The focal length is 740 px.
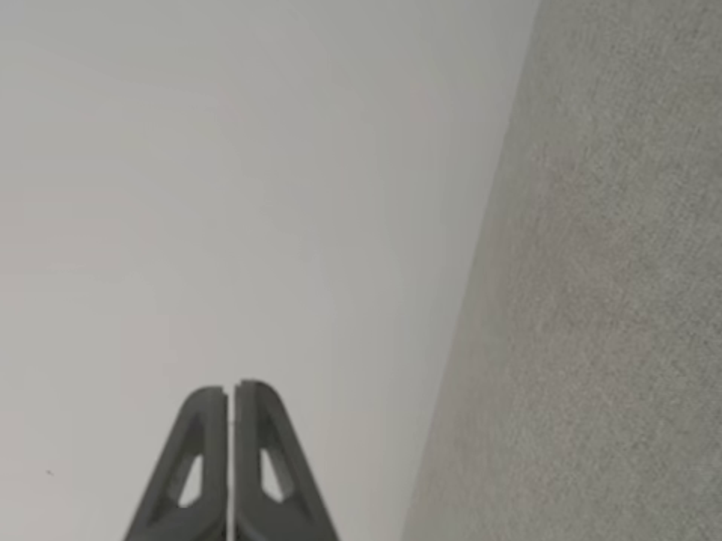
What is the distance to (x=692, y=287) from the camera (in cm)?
23.1

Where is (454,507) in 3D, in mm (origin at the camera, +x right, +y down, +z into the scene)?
(50, 131, 426)

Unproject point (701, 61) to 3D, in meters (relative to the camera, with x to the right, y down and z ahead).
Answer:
(0.096, -0.060, 0.235)

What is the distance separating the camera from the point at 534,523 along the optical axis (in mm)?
320

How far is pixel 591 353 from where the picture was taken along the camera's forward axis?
0.927 ft

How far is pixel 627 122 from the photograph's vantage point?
27.2 cm

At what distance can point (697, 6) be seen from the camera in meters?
0.239

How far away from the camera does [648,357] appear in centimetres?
24.8

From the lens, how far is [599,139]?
11.41 inches

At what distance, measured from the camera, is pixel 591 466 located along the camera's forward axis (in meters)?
0.278

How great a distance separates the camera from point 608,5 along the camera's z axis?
0.295 meters

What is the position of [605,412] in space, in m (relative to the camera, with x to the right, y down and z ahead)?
(0.081, 0.048, 0.270)
